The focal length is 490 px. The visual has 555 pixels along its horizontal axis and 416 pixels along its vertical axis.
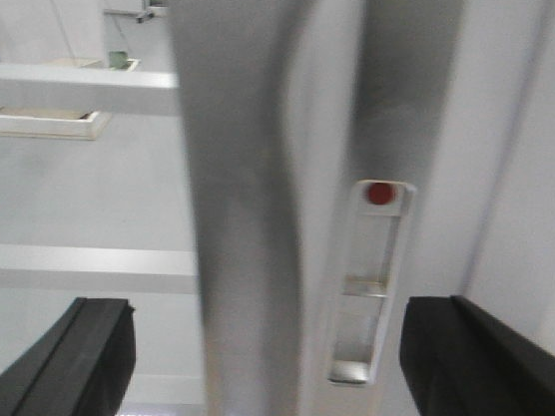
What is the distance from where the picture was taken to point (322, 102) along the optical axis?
14.6 cm

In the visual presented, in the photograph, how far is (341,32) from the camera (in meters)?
0.13

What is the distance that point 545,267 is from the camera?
0.666 feet

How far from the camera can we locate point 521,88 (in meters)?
0.18

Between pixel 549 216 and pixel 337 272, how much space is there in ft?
0.27

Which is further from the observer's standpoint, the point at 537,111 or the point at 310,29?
the point at 537,111

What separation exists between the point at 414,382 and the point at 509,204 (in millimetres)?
124

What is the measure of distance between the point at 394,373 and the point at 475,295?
0.05m

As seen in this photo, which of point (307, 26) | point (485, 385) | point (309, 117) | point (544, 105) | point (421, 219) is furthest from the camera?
point (421, 219)

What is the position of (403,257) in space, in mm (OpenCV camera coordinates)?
(52, 21, 205)

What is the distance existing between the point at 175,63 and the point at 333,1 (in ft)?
0.14

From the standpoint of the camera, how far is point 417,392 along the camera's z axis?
0.10 metres

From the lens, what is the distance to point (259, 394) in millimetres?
175

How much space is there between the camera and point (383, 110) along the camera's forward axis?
163 millimetres

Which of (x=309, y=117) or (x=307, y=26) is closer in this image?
(x=307, y=26)

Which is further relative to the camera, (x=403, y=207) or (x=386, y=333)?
(x=386, y=333)

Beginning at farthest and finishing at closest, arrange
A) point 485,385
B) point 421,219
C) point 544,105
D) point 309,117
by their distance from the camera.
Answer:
point 421,219 > point 544,105 > point 309,117 > point 485,385

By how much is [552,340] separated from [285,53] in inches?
7.02

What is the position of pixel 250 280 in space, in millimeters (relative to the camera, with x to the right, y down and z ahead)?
(-8, 22, 147)

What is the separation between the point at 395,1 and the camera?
14.1cm

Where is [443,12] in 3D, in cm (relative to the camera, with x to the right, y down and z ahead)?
(4.8, -5.6, 14.3)

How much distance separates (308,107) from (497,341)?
0.08 m

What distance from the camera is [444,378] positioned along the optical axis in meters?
0.09
